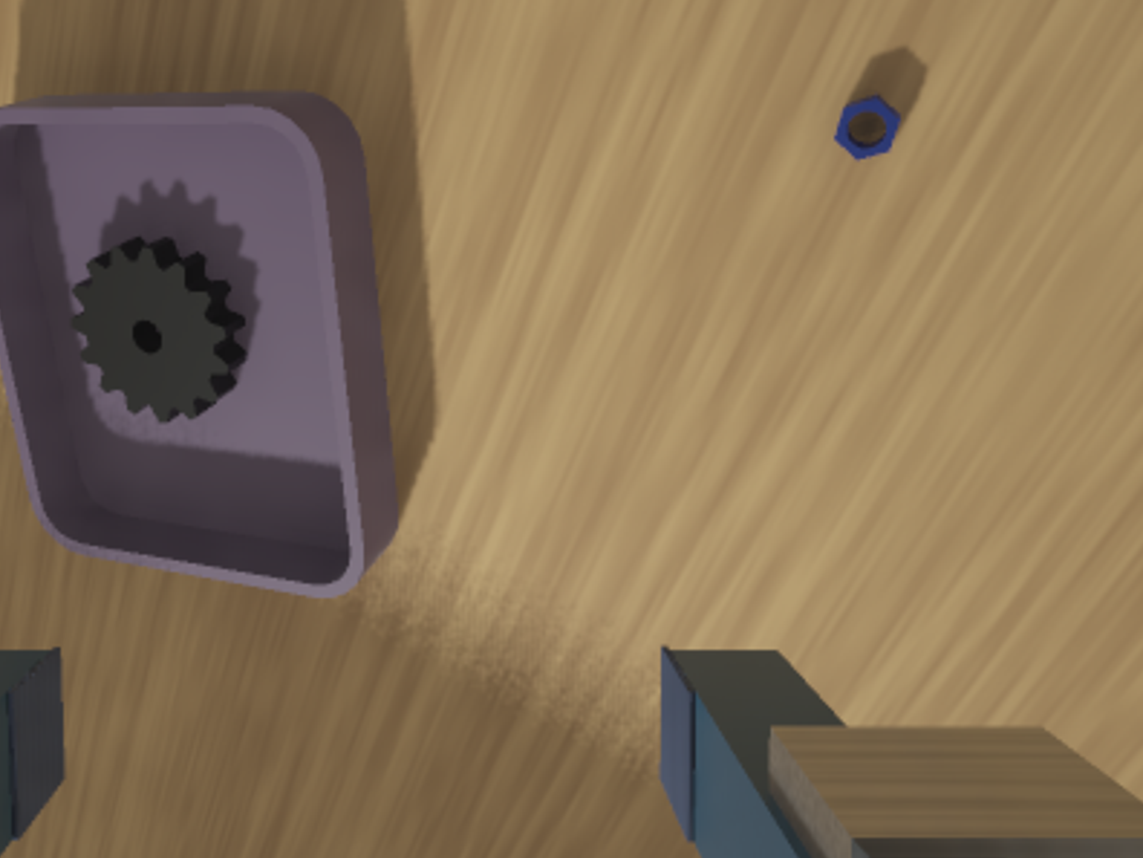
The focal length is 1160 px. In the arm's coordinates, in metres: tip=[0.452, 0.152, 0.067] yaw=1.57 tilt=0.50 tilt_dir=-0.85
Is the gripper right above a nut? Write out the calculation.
Nut: pixel (867, 148)
Spot straight below the gripper: (623, 345)
Gap right in the image ≈ 0.042 m
Gap up in the image ≈ 0.046 m
Image right, in the arm's axes = (cos(yaw), sin(yaw)) = (cos(1.57), sin(1.57)) = (0.001, 1.000)
Image up, in the arm's axes = (-sin(yaw), cos(yaw)) = (-1.000, 0.001)
Move = gap right × image right + gap up × image up = 0.042 × (0.001, 1.000) + 0.046 × (-1.000, 0.001) = (-0.046, 0.042) m
Goal = tip + move = (0.452, 0.152) + (-0.046, 0.042) = (0.406, 0.194) m
Length of the move = √((-0.046)² + 0.042²) = 0.062 m
Lined up (within 0.02 m)? 0.062 ≥ 0.02, so no
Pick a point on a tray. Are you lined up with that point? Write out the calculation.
Tray: pixel (255, 238)
Spot straight below the gripper: (623, 345)
Gap right in the image ≈ -0.086 m
Gap up in the image ≈ 0.015 m
Image right, in the arm's axes = (cos(yaw), sin(yaw)) = (cos(1.57), sin(1.57)) = (0.001, 1.000)
Image up, in the arm's axes = (-sin(yaw), cos(yaw)) = (-1.000, 0.001)
Move = gap right × image right + gap up × image up = -0.086 × (0.001, 1.000) + 0.015 × (-1.000, 0.001) = (-0.015, -0.086) m
Goal = tip + move = (0.452, 0.152) + (-0.015, -0.086) = (0.437, 0.066) m
Length of the move = √((-0.015)² + (-0.086)²) = 0.087 m
Lined up (within 0.02 m)? 0.087 ≥ 0.02, so no
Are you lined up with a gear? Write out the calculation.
Gear: pixel (183, 319)
Spot straight below the gripper: (623, 345)
Gap right in the image ≈ -0.102 m
Gap up in the image ≈ -0.004 m
Image right, in the arm's axes = (cos(yaw), sin(yaw)) = (cos(1.57), sin(1.57)) = (0.001, 1.000)
Image up, in the arm's axes = (-sin(yaw), cos(yaw)) = (-1.000, 0.001)
Move = gap right × image right + gap up × image up = -0.102 × (0.001, 1.000) + (-0.004) × (-1.000, 0.001) = (0.004, -0.102) m
Goal = tip + move = (0.452, 0.152) + (0.004, -0.102) = (0.456, 0.050) m
Length of the move = √(0.004² + (-0.102)²) = 0.102 m
Lined up (within 0.02 m)? 0.102 ≥ 0.02, so no
